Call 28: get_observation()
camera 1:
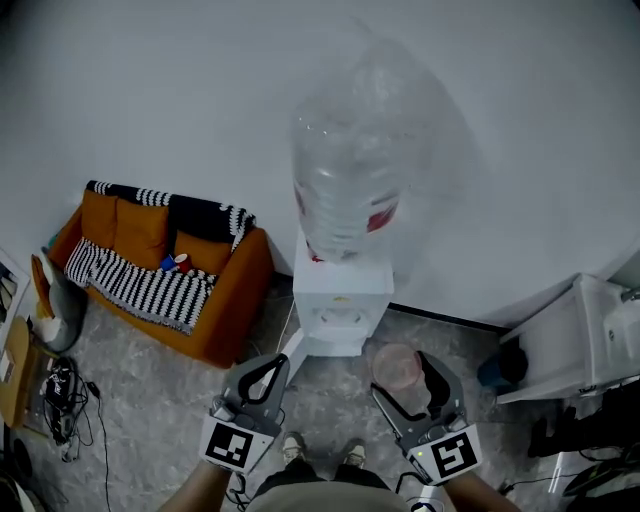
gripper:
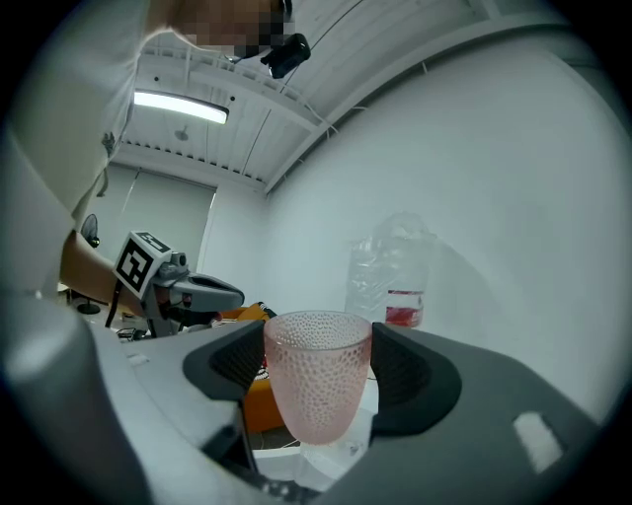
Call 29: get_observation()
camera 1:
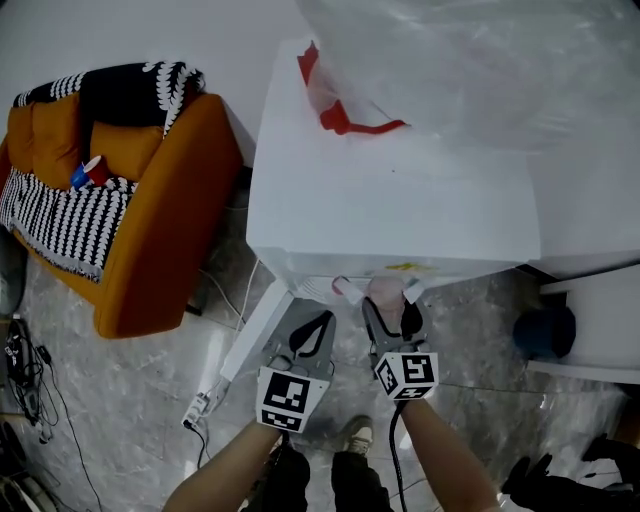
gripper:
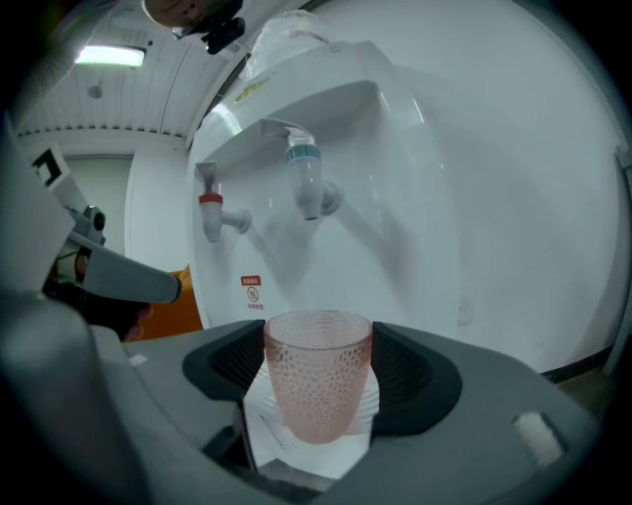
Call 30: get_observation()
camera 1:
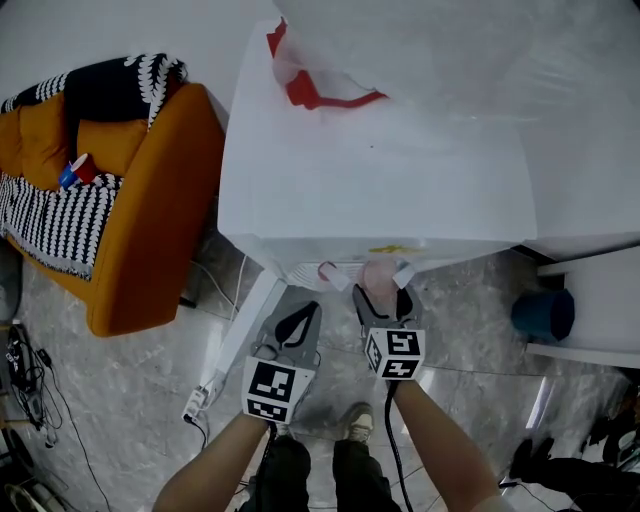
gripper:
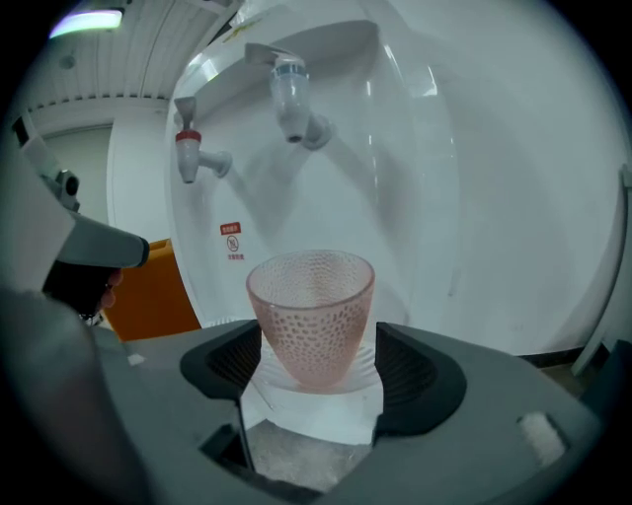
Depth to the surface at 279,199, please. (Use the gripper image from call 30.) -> 13.2 cm
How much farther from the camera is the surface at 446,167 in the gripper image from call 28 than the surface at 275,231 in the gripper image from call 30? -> 40.3 cm
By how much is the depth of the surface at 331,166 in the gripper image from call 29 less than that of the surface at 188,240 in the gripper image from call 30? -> 2.5 cm
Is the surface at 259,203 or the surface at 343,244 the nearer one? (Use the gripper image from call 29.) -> The surface at 343,244
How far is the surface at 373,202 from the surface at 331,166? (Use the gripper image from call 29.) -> 5.4 cm
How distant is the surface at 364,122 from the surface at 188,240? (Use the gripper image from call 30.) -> 23.3 cm
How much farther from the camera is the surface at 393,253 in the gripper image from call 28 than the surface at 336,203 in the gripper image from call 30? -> 26.0 cm
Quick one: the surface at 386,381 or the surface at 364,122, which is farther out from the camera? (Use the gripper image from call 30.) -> The surface at 364,122
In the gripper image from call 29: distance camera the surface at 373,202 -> 12.3 cm
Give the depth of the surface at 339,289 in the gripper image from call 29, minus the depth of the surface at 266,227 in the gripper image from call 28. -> -265.1 cm
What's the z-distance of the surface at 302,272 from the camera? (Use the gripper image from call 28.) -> 140.3 cm
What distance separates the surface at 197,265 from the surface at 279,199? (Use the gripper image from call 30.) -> 15.1 cm
